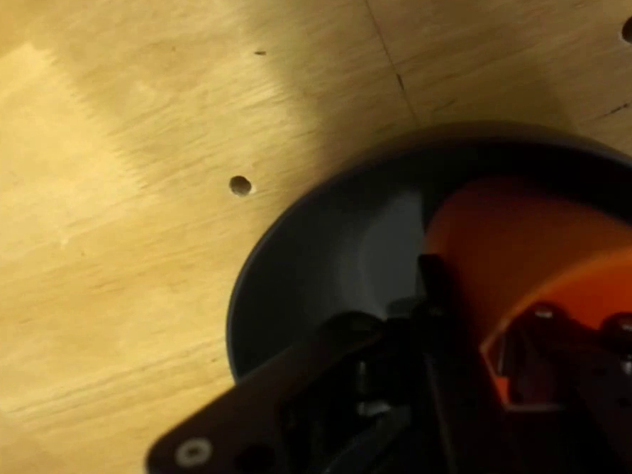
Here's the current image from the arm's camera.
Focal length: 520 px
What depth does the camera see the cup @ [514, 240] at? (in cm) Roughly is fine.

It's roughly 14 cm from the lens.

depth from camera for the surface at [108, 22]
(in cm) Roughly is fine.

The surface at [108, 22] sits about 21 cm away.

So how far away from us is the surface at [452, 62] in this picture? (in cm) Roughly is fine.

It's 19 cm away.

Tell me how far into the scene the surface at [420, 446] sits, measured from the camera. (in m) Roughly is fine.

Maybe 0.09 m.

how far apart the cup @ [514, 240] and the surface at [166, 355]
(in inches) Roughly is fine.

Straight line: 9 in.

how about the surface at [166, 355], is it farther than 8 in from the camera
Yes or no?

yes

